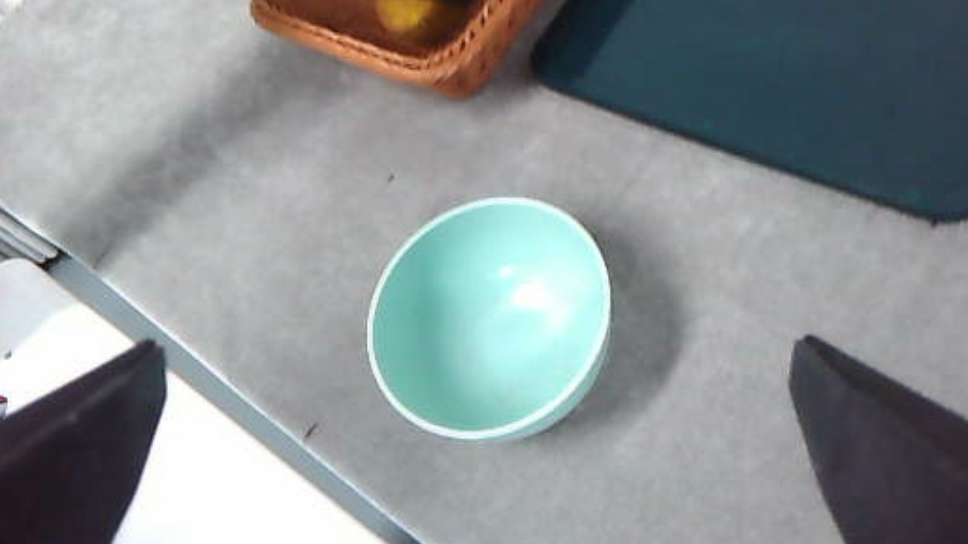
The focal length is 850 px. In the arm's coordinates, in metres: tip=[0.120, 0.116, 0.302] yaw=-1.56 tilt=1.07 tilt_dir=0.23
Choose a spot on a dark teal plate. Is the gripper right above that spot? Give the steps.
Dark teal plate: at (884, 70)
Spot straight below the gripper: below the image
Offset right in the image ≈ 0.122 m
Offset up in the image ≈ 0.267 m
Image right, in the arm's axes = (cos(yaw), sin(yaw)) = (cos(-1.56), sin(-1.56)) = (0.011, -1.000)
Image up, in the arm's axes = (-sin(yaw), cos(yaw)) = (1.000, 0.011)
Move = offset right × image right + offset up × image up = 0.122 × (0.011, -1.000) + 0.267 × (1.000, 0.011) = (0.268, -0.119) m
Goal = tip + move = (0.120, 0.116) + (0.268, -0.119) = (0.388, -0.003) m
Distance to move = √(0.268² + (-0.119)²) = 0.293 m
Lined up (within 0.02 m)? 0.293 ≥ 0.02, so no
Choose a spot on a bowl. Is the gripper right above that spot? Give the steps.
Bowl: at (490, 305)
Spot straight below the gripper: below the image
Offset right in the image ≈ -0.099 m
Offset up in the image ≈ 0.164 m
Image right, in the arm's axes = (cos(yaw), sin(yaw)) = (cos(-1.56), sin(-1.56)) = (0.011, -1.000)
Image up, in the arm's axes = (-sin(yaw), cos(yaw)) = (1.000, 0.011)
Move = offset right × image right + offset up × image up = -0.099 × (0.011, -1.000) + 0.164 × (1.000, 0.011) = (0.163, 0.101) m
Goal = tip + move = (0.120, 0.116) + (0.163, 0.101) = (0.283, 0.217) m
Distance to move = √(0.163² + 0.101²) = 0.192 m
Lined up (within 0.02 m)? 0.192 ≥ 0.02, so no
